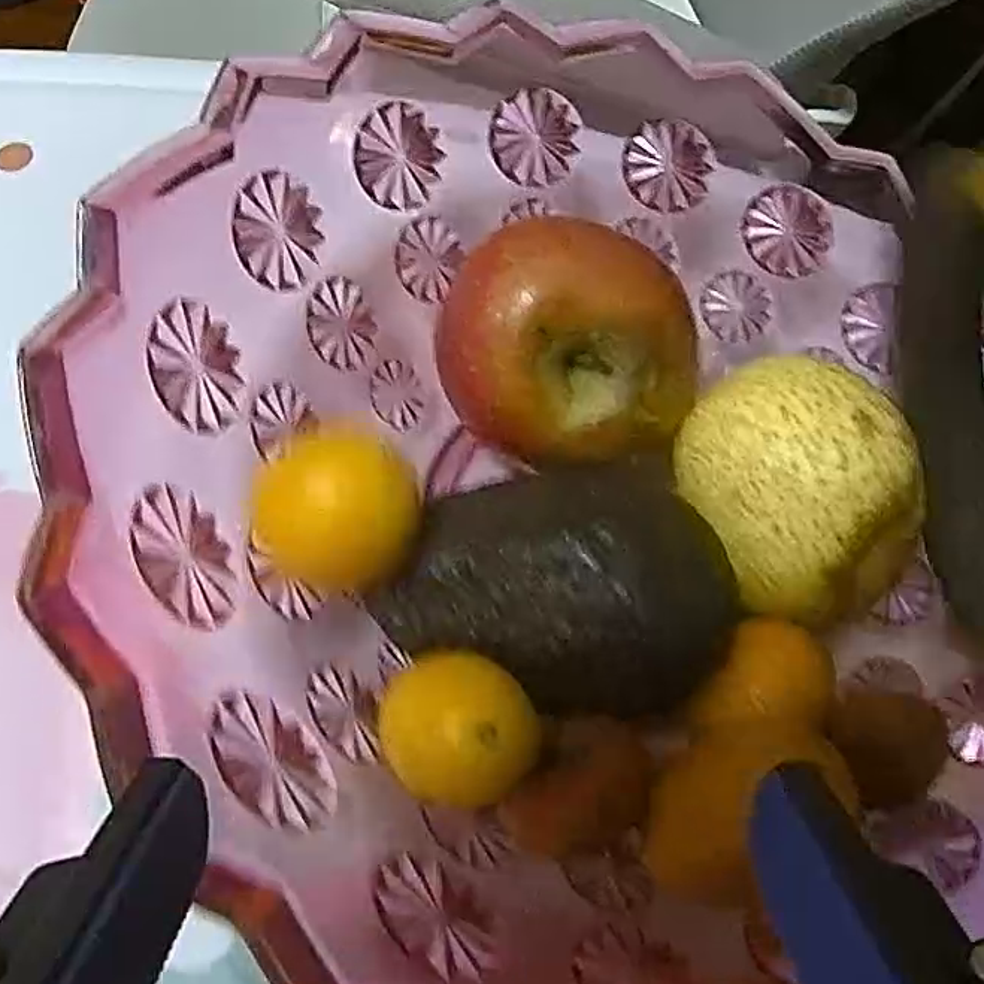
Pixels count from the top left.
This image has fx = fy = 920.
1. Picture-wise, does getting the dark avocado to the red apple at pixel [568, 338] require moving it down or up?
up
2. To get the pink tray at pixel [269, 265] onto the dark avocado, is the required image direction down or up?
down
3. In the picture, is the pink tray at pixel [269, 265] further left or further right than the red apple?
left
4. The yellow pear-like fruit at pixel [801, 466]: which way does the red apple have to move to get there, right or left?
right
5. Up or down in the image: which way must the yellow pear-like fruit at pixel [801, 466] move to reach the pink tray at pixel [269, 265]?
up
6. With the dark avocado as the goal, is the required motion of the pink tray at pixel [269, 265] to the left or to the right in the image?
right
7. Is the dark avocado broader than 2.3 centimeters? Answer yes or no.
Yes
